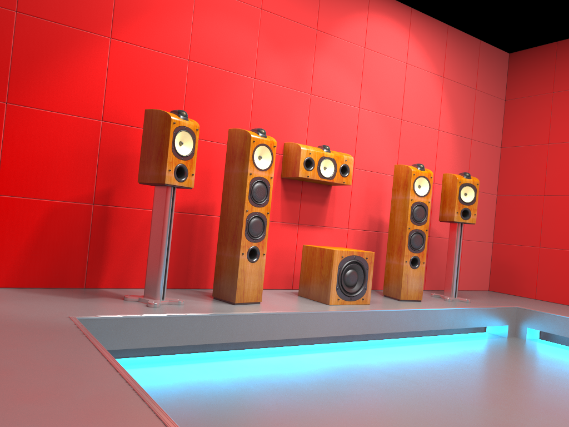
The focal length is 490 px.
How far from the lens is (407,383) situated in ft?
8.19

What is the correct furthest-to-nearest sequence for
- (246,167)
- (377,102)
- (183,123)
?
(377,102) > (246,167) > (183,123)

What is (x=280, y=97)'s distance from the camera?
363 cm

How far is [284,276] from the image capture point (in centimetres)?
371

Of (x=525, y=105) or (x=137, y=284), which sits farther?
(x=525, y=105)

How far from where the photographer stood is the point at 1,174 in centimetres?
266

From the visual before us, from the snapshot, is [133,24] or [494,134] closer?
[133,24]

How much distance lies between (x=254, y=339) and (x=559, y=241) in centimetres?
336

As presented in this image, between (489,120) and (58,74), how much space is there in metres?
4.06

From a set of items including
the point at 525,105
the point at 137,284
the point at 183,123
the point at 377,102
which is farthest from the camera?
the point at 525,105

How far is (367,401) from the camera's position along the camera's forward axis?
7.13ft

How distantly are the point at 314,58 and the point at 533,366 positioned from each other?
2.63 m

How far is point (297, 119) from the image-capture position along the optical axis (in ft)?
12.2

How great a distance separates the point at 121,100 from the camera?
118 inches

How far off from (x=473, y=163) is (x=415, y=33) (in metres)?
1.42

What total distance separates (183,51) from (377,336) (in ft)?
7.62

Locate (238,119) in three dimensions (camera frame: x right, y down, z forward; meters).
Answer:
(-0.32, -0.65, 3.44)

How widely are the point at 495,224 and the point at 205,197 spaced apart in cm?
328

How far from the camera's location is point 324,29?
3.83m

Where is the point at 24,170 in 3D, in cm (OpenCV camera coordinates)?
(-144, -24, 272)

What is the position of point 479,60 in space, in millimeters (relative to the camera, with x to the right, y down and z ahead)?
(1939, -1524, 4907)

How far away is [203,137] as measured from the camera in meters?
3.30

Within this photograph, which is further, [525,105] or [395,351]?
[525,105]
